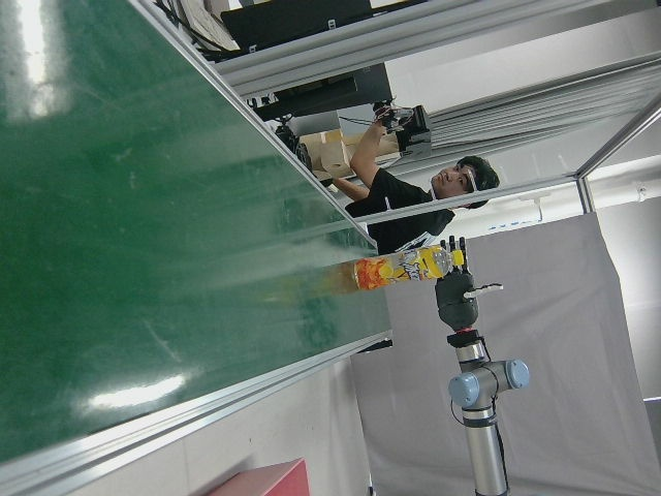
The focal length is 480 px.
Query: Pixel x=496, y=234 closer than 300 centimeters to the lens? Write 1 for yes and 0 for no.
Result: 1
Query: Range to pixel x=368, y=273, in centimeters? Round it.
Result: about 109 centimeters
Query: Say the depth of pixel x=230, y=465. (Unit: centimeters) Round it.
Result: about 75 centimeters
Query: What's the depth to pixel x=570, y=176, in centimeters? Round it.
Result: about 171 centimeters
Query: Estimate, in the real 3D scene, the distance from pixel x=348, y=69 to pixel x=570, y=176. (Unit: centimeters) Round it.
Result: about 132 centimeters
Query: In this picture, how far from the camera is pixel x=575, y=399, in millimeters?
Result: about 1584 millimeters
